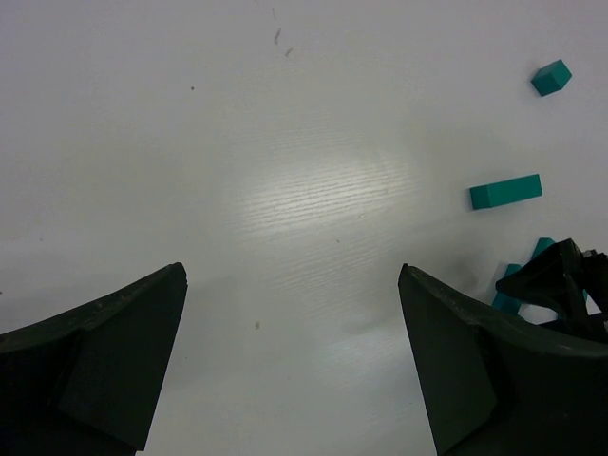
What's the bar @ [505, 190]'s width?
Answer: 2.5 centimetres
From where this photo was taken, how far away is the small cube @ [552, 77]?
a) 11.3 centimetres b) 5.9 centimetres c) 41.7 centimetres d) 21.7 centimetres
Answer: c
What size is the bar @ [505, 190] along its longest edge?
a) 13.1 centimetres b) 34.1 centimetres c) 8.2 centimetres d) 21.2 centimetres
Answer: c
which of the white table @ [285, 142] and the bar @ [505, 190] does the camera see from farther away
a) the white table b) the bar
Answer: b
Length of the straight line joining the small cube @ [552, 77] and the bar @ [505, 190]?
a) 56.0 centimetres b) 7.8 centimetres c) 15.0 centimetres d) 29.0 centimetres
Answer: c
